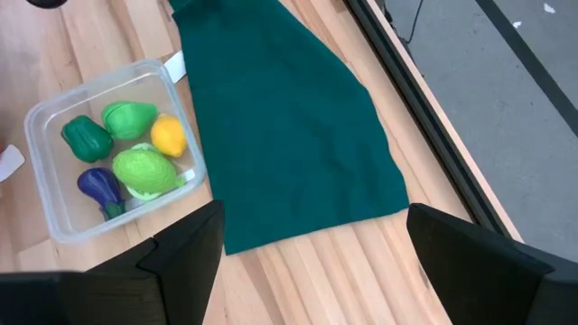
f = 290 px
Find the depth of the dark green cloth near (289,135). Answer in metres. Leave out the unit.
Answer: 0.377
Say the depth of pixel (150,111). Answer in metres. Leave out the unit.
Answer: 0.371
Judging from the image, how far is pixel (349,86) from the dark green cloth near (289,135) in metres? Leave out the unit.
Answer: 0.102
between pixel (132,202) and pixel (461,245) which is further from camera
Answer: pixel (132,202)
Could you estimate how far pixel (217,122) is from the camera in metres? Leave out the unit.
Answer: 0.386
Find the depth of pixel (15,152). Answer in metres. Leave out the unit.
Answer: 0.389
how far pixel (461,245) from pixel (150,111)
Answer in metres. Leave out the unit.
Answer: 0.375
